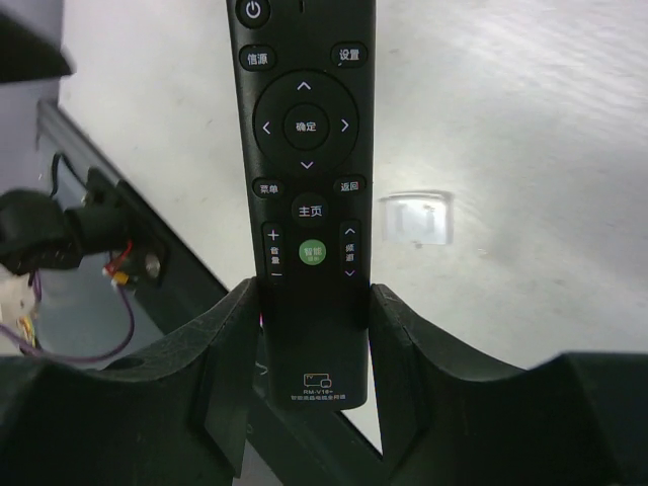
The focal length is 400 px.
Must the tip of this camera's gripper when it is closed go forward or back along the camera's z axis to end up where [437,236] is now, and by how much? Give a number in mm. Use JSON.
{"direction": "forward", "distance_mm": 117}

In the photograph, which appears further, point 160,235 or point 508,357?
point 160,235

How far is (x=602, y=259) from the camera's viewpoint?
21.1cm

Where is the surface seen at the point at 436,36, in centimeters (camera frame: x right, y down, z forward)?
(7.1, -12.6, 24.4)

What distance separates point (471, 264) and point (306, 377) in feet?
0.500

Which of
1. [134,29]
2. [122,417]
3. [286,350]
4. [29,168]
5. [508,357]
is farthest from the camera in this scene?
[29,168]

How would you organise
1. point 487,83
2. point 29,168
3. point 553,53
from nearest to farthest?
point 553,53 → point 487,83 → point 29,168

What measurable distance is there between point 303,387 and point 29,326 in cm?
99.3

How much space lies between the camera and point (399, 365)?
0.095 m

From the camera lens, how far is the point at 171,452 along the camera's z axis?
0.063 m

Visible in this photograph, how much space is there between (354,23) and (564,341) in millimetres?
217

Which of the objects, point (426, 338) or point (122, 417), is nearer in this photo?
point (122, 417)

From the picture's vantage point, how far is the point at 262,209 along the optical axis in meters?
0.123

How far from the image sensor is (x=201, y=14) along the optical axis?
0.369m

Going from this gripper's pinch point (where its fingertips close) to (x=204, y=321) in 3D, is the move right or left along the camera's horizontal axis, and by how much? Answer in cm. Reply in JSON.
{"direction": "left", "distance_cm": 2.7}

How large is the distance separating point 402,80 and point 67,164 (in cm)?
56.0

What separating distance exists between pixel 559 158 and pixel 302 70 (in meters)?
0.174

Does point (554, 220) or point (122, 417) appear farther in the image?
point (554, 220)

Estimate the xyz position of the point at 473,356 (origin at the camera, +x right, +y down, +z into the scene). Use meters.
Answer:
(0.030, 0.023, 0.080)

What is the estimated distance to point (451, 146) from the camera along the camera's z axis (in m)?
0.251

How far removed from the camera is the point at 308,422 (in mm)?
378

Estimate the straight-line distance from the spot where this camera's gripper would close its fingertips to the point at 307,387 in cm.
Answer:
3.6

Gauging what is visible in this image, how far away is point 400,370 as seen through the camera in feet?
0.306

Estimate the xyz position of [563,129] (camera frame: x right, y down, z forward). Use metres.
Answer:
(0.130, -0.060, 0.212)

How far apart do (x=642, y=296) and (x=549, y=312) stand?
1.78 inches

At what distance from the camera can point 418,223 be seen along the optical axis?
10.73 inches

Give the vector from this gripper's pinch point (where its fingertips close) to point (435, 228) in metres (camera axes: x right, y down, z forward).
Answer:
(0.079, -0.028, 0.117)
